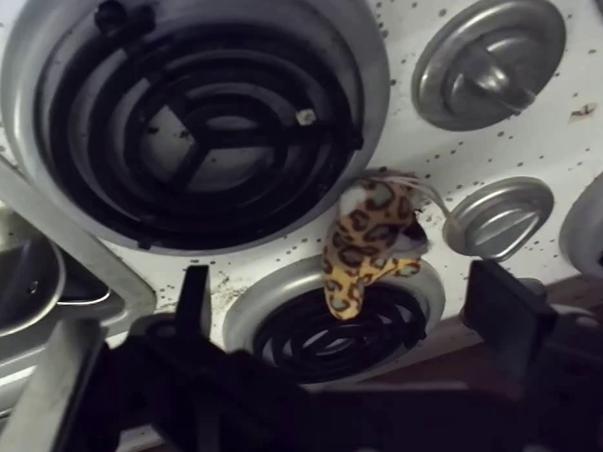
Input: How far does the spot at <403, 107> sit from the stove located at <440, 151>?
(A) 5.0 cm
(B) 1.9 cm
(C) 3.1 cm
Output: C
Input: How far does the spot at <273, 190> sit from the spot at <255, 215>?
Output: 1.4 cm
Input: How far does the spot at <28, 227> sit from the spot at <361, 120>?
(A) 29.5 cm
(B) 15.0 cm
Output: B
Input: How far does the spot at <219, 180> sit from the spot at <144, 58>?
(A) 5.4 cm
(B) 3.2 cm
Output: A
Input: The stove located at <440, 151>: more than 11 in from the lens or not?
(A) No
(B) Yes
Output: A
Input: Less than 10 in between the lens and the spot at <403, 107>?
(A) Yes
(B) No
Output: A
